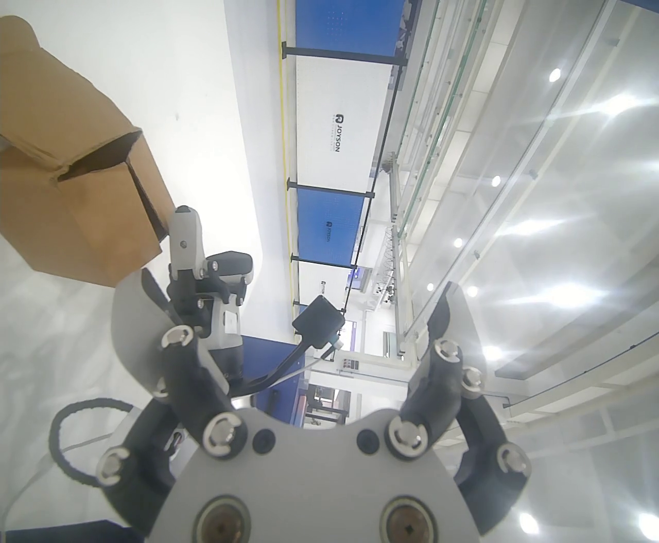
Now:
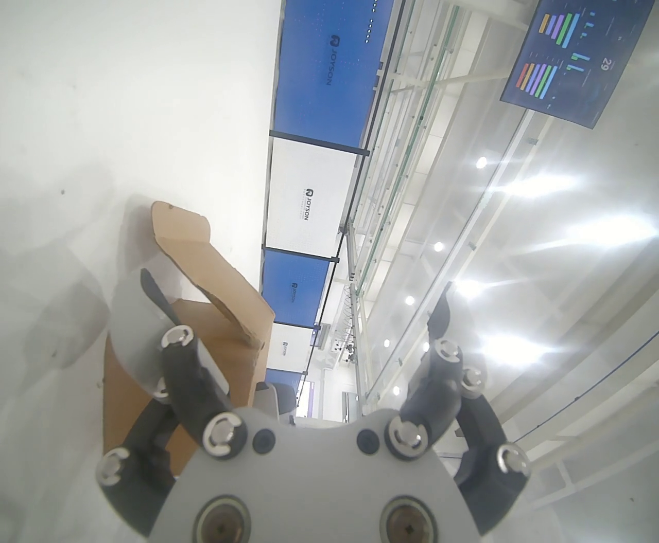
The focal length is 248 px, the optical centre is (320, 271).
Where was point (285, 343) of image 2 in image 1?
[323, 282]
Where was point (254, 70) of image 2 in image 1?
out of view
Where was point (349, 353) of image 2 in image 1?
[389, 294]
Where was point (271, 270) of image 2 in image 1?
[304, 209]
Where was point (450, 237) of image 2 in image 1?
[509, 168]
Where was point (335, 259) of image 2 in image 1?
[371, 194]
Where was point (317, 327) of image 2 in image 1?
[353, 266]
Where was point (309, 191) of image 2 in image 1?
[339, 117]
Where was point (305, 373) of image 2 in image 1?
[343, 311]
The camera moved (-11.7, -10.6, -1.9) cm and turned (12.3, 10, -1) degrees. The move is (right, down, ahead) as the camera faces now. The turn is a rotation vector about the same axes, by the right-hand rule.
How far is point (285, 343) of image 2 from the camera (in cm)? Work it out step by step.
Match in image 1: (323, 282)
Lens distortion: small
With the camera's turn undone = (323, 282) rotated by (-12.3, -10, 1) degrees = (278, 337)
Disparity in x = 278 − 285 = -7 px, too small to triangulate
Depth ≈ 445.2 cm
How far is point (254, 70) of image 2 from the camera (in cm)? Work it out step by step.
Match in image 1: out of view, so can't triangulate
Depth ≈ 29.1 cm
